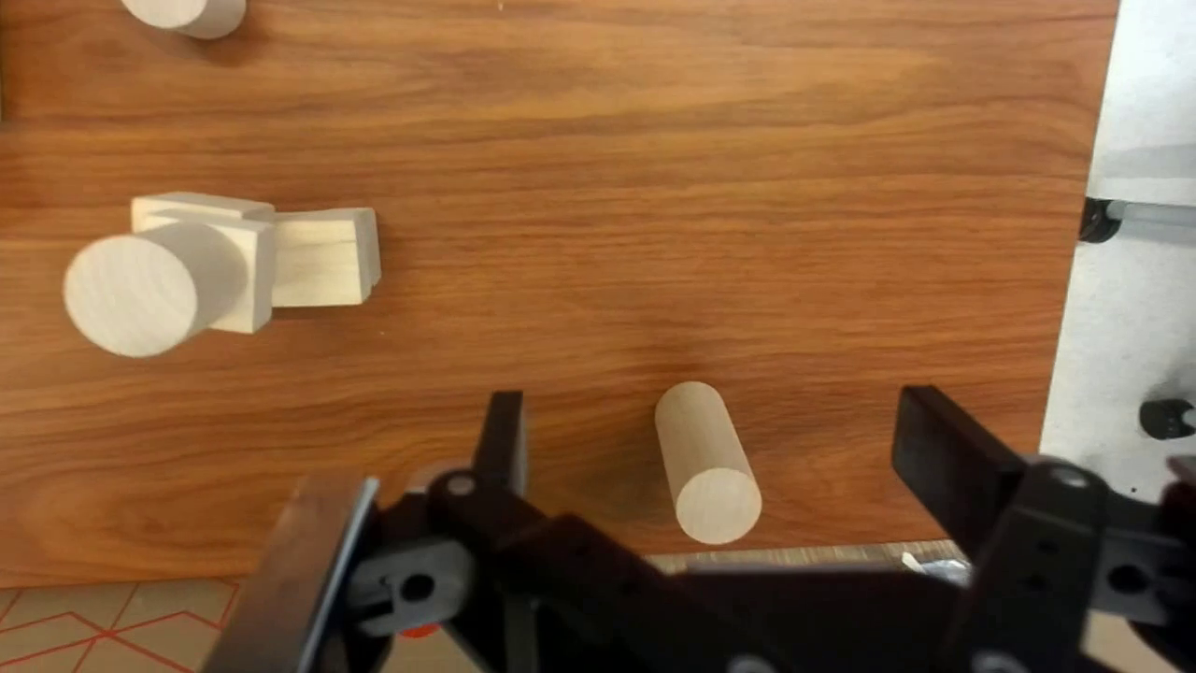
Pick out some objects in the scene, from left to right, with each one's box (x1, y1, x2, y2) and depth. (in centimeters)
1. wooden cylinder: [64, 222, 248, 357], 15.9 cm
2. wooden rectangular block: [131, 193, 275, 233], 19.5 cm
3. wooden rectangular block: [146, 209, 277, 334], 18.8 cm
4. wooden rectangular block: [273, 208, 381, 307], 23.2 cm
5. wooden cylinder: [655, 381, 762, 544], 24.9 cm

